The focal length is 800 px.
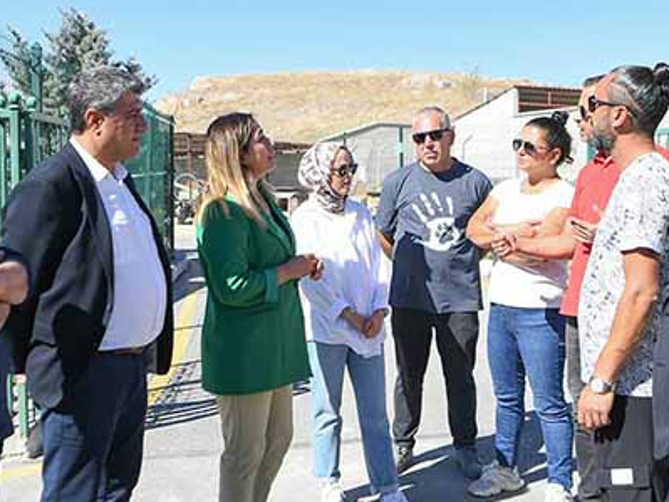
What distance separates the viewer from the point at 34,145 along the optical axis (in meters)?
5.05

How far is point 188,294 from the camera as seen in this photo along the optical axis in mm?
11318

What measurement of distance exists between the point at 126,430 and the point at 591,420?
174cm

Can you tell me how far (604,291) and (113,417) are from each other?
1815mm

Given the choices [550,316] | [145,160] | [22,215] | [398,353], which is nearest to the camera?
[22,215]

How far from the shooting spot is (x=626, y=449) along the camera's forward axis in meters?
2.73

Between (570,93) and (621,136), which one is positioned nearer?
(621,136)

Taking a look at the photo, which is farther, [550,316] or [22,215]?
[550,316]

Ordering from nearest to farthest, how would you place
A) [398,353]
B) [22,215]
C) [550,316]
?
[22,215], [550,316], [398,353]

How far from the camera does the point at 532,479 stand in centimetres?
459

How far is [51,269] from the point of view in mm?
2786

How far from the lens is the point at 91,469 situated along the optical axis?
2854 mm

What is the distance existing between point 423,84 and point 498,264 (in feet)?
250

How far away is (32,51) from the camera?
7.19 meters

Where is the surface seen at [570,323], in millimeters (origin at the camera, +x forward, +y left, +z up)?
(3799, -1147, -350)

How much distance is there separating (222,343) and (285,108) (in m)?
71.1

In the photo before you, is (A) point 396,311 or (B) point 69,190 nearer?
(B) point 69,190

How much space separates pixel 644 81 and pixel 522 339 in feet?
5.44

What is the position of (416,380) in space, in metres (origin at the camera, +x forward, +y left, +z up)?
(4.82, -0.50, -0.79)

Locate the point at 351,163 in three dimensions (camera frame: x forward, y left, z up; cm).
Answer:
(401, -9, 44)

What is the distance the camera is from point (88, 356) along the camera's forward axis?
2812mm

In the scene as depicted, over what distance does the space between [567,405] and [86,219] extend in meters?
2.60

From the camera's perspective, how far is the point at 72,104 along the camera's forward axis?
299cm
